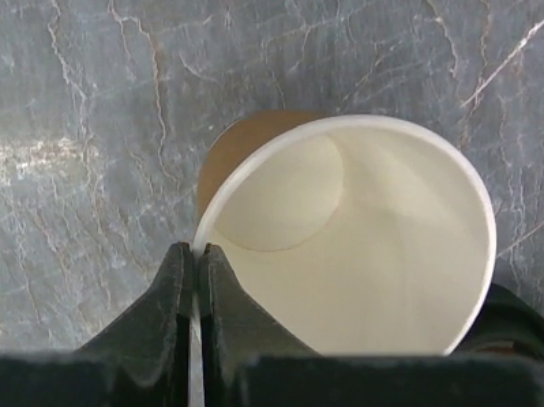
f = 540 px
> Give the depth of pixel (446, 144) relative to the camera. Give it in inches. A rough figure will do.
Roughly 6 inches.
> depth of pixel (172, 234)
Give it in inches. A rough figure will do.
Roughly 9 inches.
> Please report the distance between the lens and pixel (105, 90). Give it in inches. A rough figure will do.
Roughly 8 inches.
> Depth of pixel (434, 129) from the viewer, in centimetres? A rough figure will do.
Roughly 24 centimetres.
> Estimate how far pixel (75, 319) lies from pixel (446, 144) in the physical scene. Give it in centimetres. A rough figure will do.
Roughly 18 centimetres.
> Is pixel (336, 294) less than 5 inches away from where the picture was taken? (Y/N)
N.
